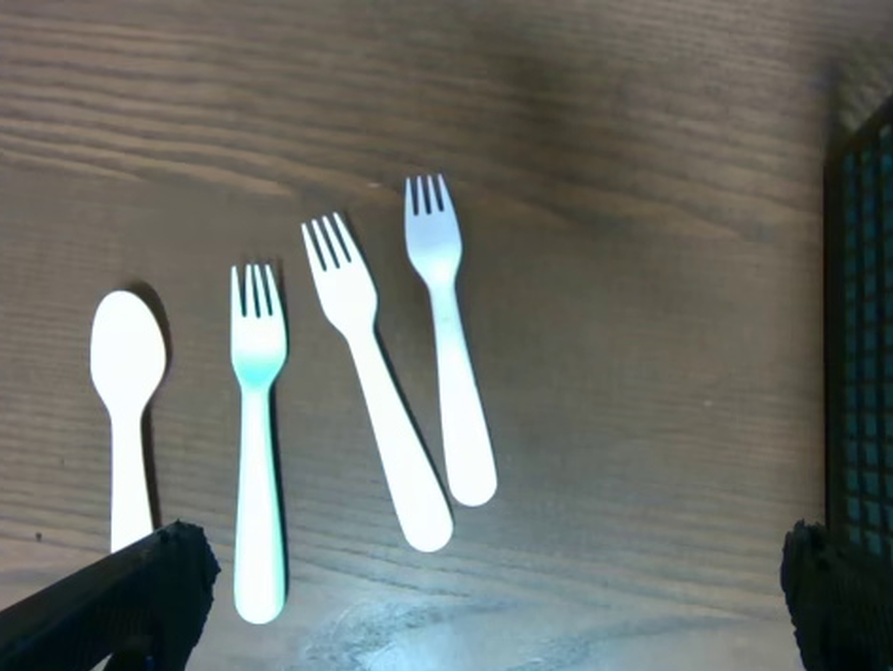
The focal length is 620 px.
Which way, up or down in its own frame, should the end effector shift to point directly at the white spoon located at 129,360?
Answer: down
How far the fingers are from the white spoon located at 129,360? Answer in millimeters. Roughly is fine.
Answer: 252
